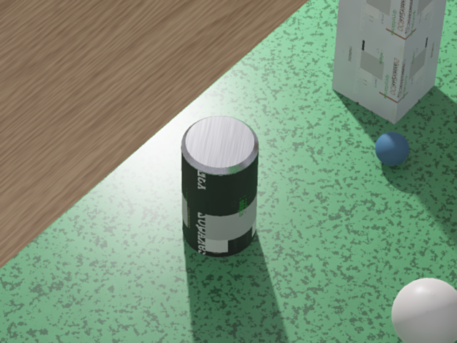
The can at 219,186 appears at a camera distance of 1.50 meters.
Between the ball at 425,312 and the spot at pixel 38,103, the object deeper in the scene is the spot at pixel 38,103.
In the real scene, the spot at pixel 192,87 and the ball at 425,312 are separated by 1.41 meters, point to point.
The spot at pixel 215,238 sits 1.55 meters from the camera.
The spot at pixel 192,87 has a depth from the camera of 2.84 meters.
